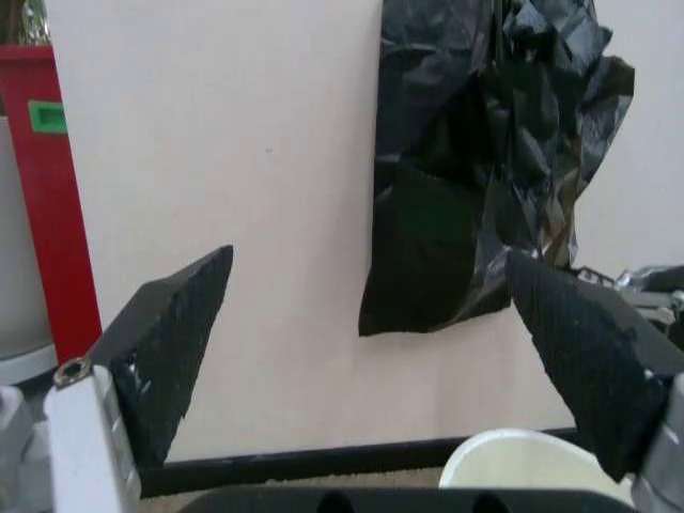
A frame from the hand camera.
### Judge whether the spot at (626,390) lies more than 2 in away from the camera. (Y/N)
Y

### Please estimate how far the spot at (114,189) lies from the bag at (482,183).
I'd say 21 in.

### Give an estimate of the distance between the spot at (33,305) and the spot at (464,296).
My estimate is 36 in.

